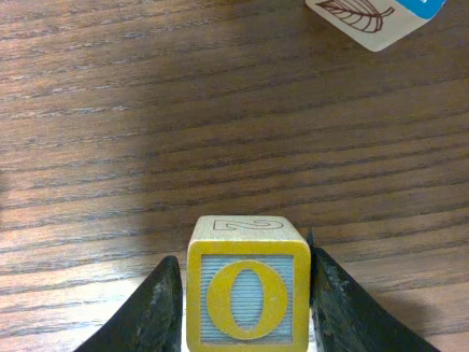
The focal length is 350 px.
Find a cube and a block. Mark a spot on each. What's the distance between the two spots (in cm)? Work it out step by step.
Cube: pixel (377, 0), depth ≈ 8.8 cm
Block: pixel (247, 251), depth ≈ 8.4 cm
Difference in the image plane ≈ 7.0 cm
Depth difference = 8.8 - 8.4 = 0.4 cm
Straight-line distance = √(difference in the image plane² + depth difference²) = √(7.0² + 0.4²) = 7.0 cm
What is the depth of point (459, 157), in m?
0.115
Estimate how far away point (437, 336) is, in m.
0.117
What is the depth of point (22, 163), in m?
0.111
